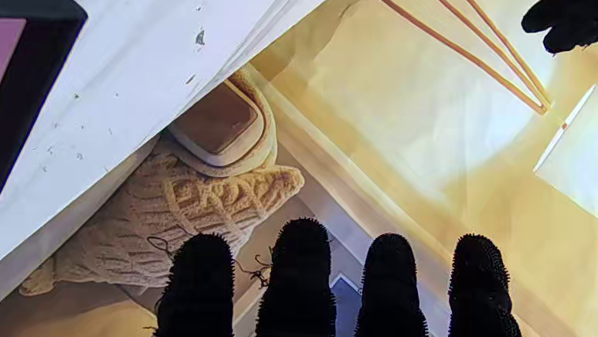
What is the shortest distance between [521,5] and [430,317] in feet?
1.84

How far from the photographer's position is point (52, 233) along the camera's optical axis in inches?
19.85

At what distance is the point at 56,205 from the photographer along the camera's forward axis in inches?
16.30

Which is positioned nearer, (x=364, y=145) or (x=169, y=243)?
(x=169, y=243)

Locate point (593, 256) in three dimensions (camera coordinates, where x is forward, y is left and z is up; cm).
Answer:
(59.8, -46.9, -13.9)

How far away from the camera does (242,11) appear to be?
41.1cm

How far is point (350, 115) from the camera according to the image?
604mm

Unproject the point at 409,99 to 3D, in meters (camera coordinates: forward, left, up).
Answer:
(0.625, -0.169, 0.104)

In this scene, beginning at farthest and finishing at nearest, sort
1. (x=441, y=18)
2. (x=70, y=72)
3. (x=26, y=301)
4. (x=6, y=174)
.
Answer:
(x=441, y=18), (x=26, y=301), (x=70, y=72), (x=6, y=174)

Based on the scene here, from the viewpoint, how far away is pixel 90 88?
32.1 centimetres

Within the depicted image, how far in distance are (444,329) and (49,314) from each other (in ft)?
1.55

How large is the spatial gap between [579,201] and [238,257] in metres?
0.54

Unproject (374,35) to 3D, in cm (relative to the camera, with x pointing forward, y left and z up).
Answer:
(64.5, -11.7, 20.2)

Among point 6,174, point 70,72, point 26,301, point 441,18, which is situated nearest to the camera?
point 6,174

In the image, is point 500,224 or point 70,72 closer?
point 70,72

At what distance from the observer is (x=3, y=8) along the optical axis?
115 millimetres

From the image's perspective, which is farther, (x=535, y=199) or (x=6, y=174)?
(x=535, y=199)

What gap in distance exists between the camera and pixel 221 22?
1.296 ft

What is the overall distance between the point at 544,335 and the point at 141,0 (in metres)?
0.63

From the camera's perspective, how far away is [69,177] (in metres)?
0.40

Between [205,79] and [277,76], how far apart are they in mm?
159

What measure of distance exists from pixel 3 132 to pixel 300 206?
16.42 inches

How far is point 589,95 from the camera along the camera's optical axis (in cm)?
68.3
